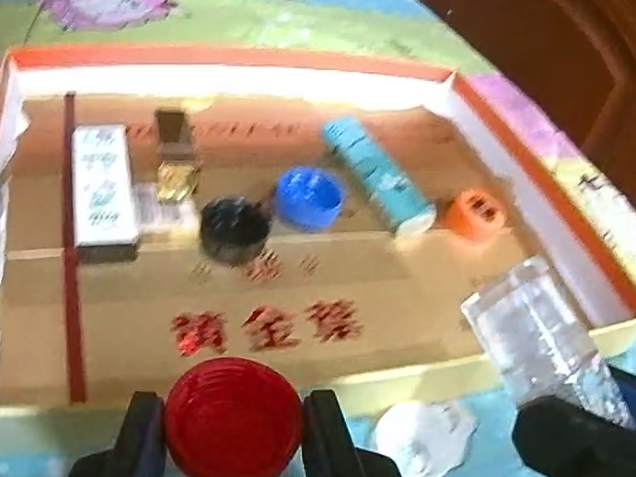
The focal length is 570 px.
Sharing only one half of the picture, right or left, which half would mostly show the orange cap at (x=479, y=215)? right
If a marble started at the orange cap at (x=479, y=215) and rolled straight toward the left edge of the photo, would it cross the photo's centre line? yes
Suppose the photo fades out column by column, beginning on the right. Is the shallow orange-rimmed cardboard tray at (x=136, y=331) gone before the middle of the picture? no
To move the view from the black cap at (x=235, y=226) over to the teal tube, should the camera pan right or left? right
